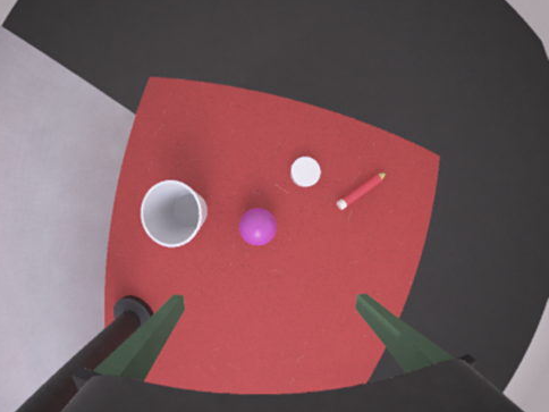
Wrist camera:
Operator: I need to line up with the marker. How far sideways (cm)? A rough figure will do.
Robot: 16 right
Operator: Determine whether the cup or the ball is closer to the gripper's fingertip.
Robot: ball
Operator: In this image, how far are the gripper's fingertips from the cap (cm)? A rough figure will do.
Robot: 27
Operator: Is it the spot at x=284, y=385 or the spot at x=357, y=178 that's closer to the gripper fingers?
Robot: spot at x=357, y=178
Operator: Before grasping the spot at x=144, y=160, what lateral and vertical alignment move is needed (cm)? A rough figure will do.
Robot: 21 left, then 13 up
